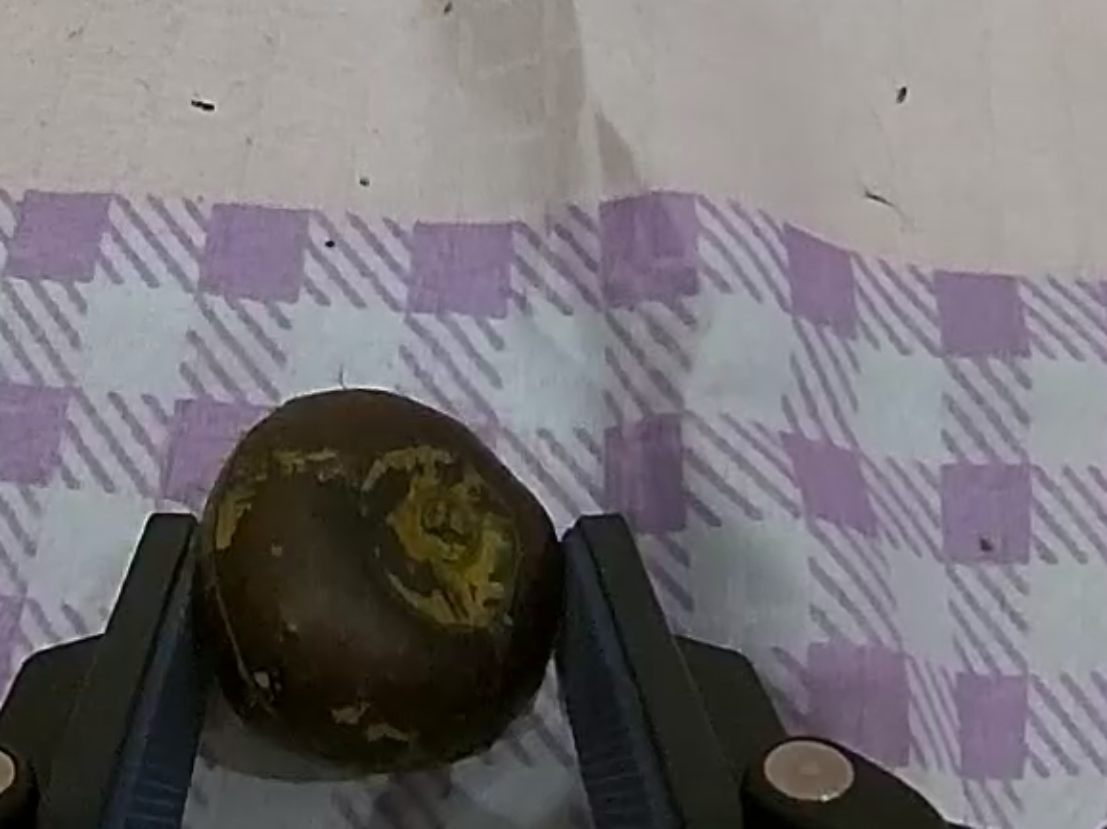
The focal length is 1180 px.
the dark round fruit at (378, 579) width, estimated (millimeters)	34
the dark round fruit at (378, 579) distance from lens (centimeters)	10.1
